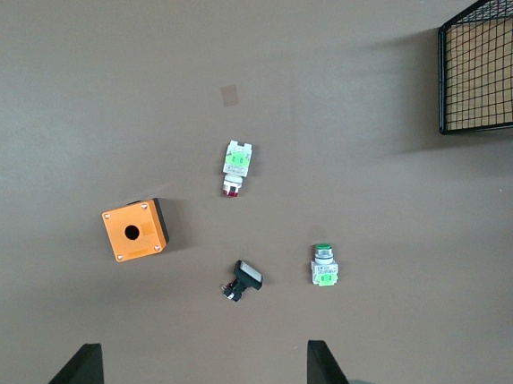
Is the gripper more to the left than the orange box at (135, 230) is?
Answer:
No
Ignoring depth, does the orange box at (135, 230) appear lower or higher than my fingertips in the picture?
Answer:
Higher
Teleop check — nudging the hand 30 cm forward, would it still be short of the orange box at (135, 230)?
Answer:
Yes
